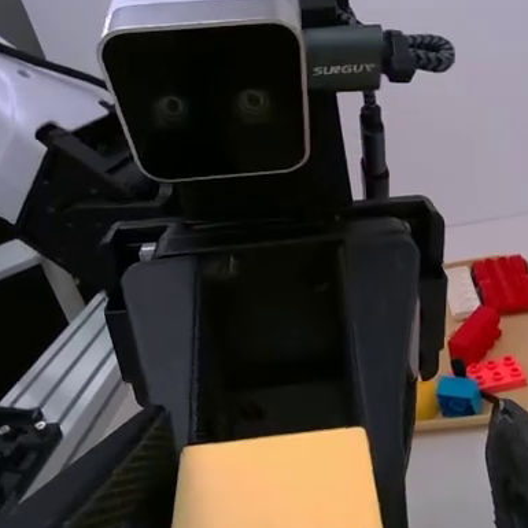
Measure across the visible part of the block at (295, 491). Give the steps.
True size ≈ 3.2 cm
Opposite edges: (177, 491), (376, 491)
Size in the image = 376 - 177 = 199 px
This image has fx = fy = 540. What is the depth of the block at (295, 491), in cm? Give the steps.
Depth = focal length · true size / size in the image = 540 · 3.2 / 199 = 8.7 cm
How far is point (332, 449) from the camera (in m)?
0.090
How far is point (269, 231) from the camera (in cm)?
15.0
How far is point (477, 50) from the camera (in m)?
0.688
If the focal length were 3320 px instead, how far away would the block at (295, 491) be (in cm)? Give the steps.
Depth = focal length · true size / size in the image = 3320 · 3.2 / 199 = 53.4 cm
